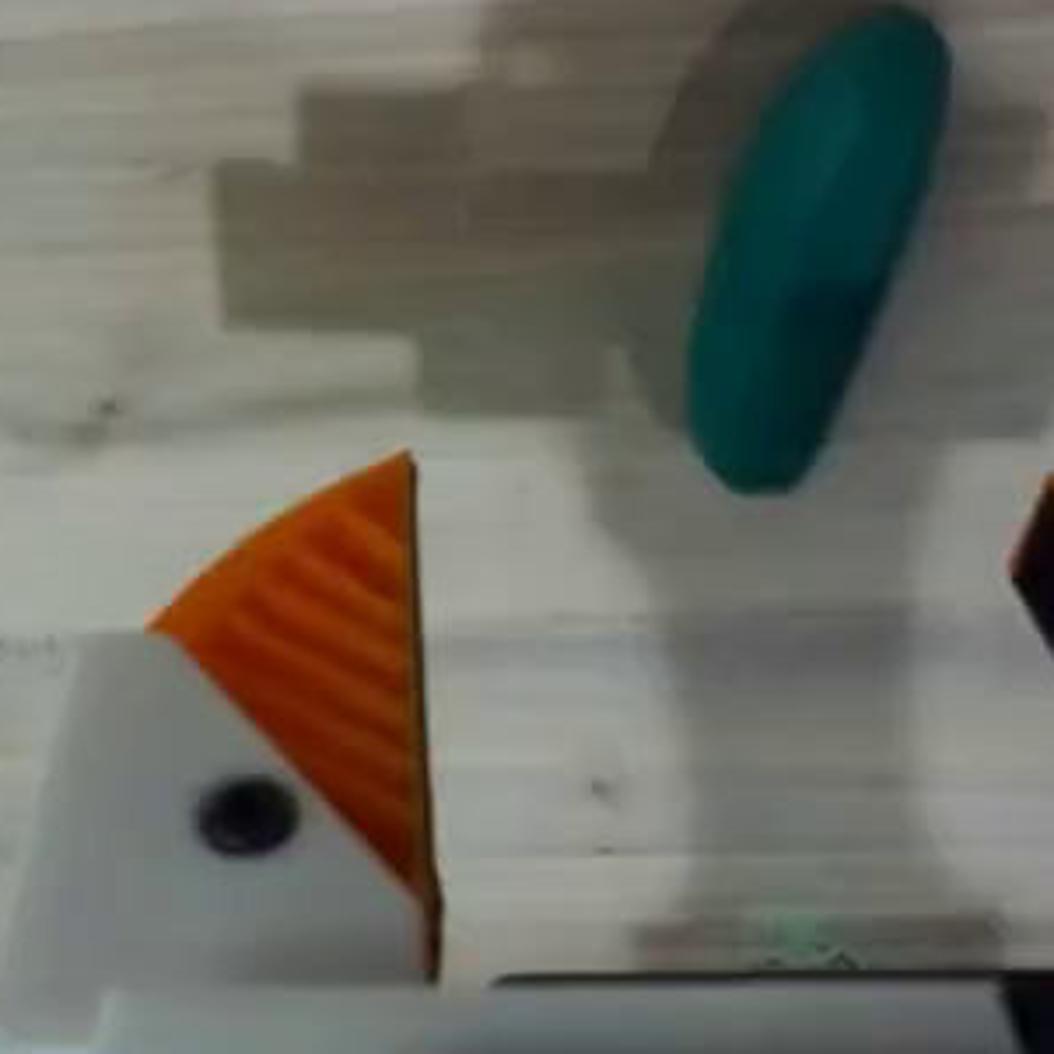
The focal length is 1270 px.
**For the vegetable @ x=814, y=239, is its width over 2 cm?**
yep

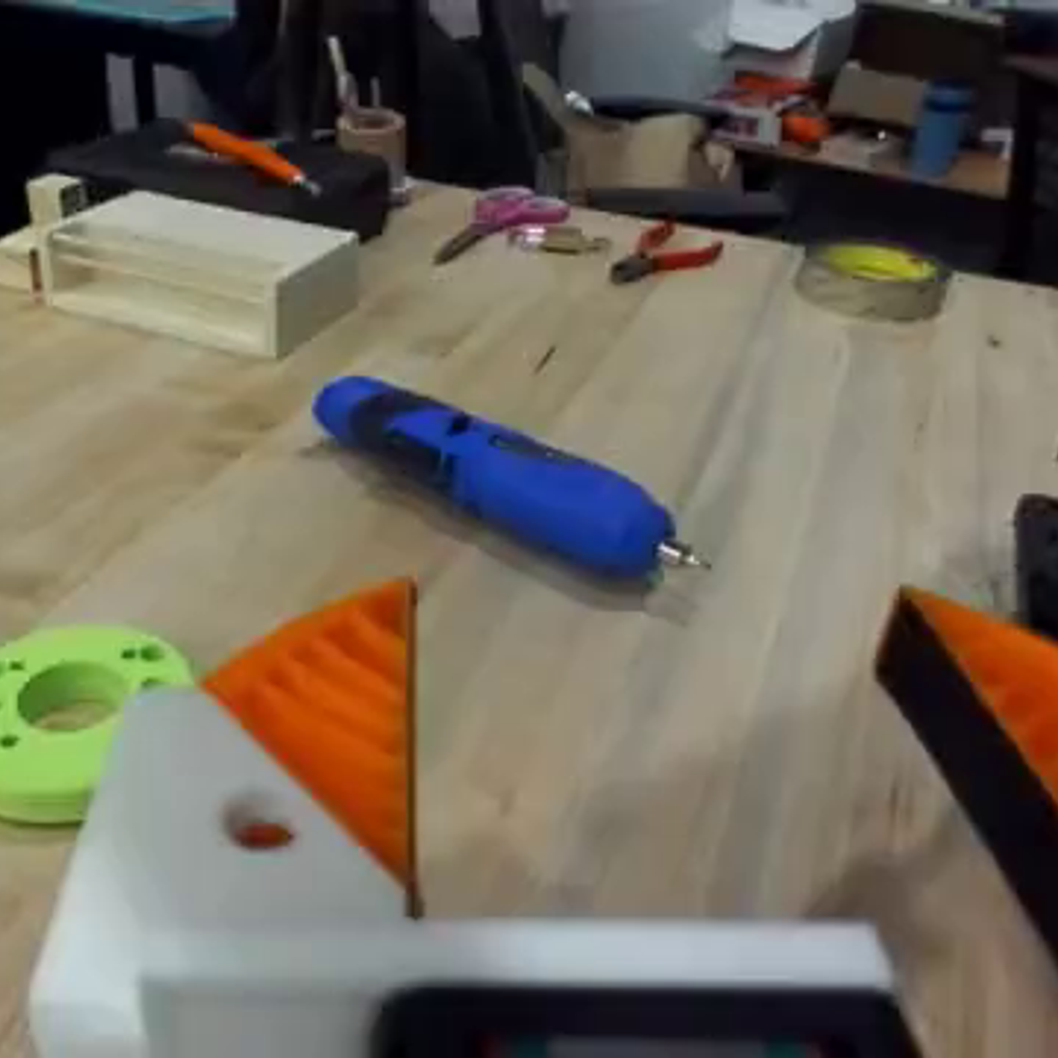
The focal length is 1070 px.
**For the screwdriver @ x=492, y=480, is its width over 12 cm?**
nope

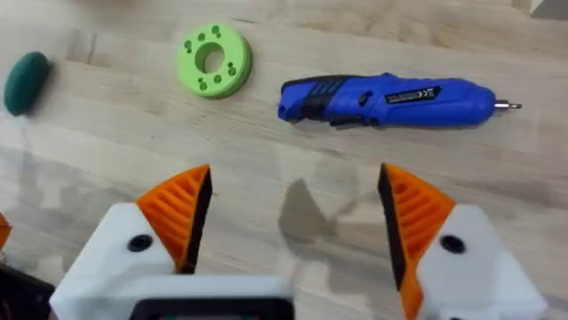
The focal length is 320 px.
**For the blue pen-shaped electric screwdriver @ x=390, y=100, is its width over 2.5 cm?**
yep

